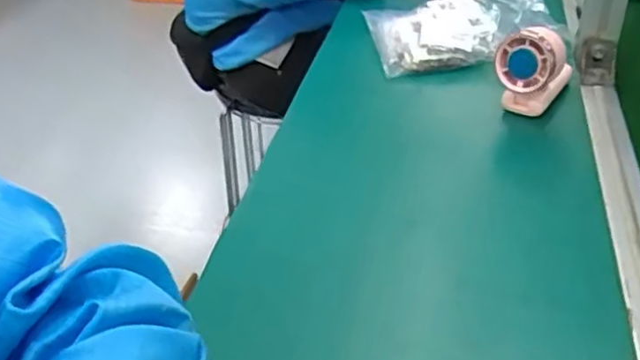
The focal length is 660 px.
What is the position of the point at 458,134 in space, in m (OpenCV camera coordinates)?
(0.137, -0.045, 0.633)

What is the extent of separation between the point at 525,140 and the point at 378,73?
18.1 centimetres

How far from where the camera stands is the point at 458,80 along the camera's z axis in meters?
0.72

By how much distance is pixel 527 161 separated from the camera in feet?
1.97

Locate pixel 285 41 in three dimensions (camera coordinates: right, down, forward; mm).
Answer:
(-50, -221, 1079)

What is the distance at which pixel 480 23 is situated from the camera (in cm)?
76.1

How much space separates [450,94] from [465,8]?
0.16 m

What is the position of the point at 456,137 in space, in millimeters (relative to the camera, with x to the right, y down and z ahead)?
(134, -42, 630)

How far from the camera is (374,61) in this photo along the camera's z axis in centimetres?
73.6

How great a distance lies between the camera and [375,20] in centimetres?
80.0

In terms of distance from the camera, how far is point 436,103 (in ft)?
2.26

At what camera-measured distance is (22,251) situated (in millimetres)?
331

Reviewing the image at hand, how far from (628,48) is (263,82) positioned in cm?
58.7

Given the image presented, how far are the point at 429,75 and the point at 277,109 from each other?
46.5 cm

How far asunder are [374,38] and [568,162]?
29.4 centimetres

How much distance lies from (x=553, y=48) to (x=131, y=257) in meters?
0.43

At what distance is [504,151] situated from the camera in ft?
2.03

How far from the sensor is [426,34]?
75.8 centimetres
